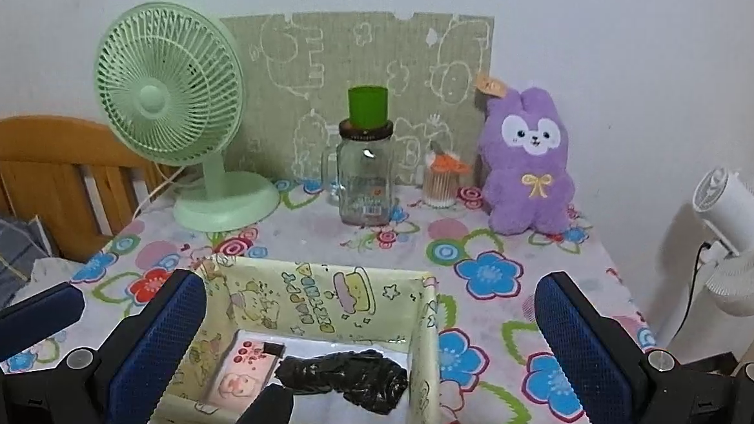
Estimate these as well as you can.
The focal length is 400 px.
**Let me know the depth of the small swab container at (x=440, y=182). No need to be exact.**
58 centimetres

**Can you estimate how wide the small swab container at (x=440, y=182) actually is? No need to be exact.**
6 centimetres

